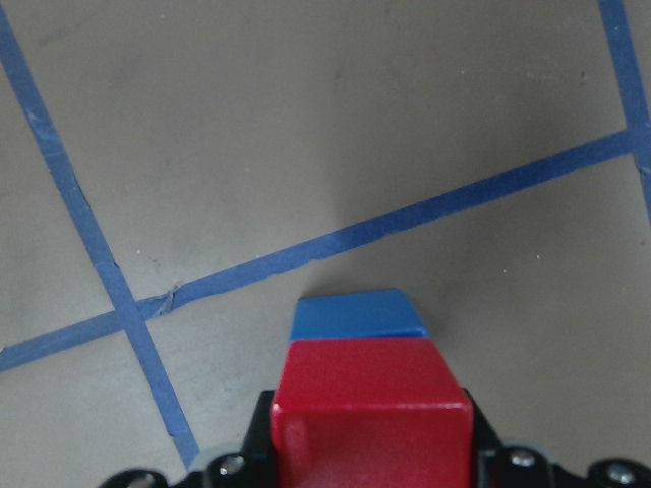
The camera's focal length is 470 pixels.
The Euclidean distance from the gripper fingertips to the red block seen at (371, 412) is 4.2 centimetres.
